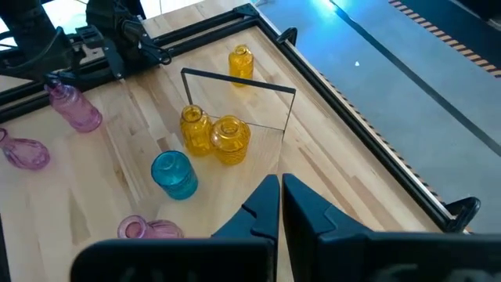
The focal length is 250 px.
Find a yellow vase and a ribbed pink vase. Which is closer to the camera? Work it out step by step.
Yellow vase: pixel (196, 120), depth ≈ 43.0 cm
Ribbed pink vase: pixel (135, 228), depth ≈ 31.2 cm
Depths: 31.2 < 43.0
Answer: ribbed pink vase
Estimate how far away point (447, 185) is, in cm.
146.8
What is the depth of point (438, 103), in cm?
174.4
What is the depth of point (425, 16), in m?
2.175
